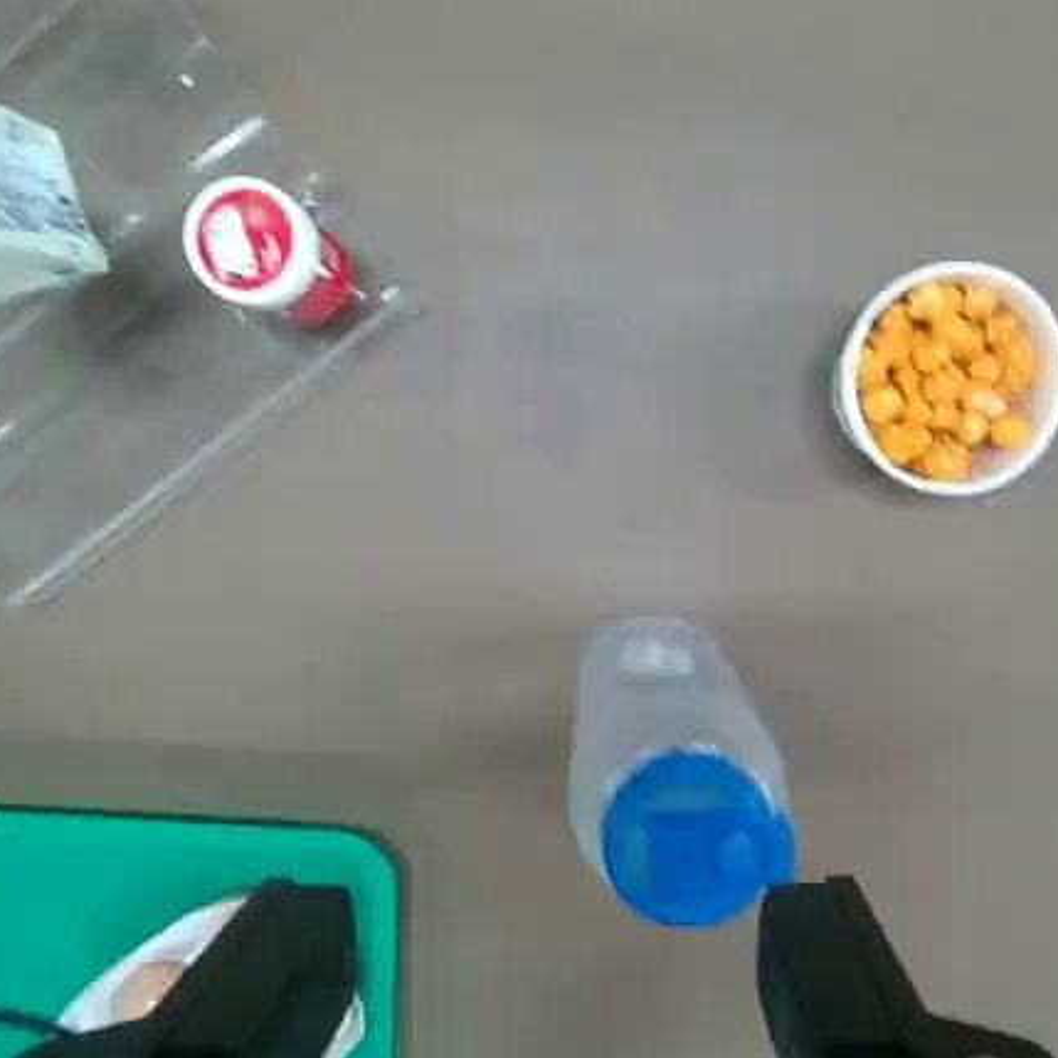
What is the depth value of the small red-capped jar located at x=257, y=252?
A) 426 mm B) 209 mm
A) 426 mm
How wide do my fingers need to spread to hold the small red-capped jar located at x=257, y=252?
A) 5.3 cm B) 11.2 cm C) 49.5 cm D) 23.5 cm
A) 5.3 cm
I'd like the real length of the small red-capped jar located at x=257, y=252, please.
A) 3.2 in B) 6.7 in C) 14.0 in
A) 3.2 in
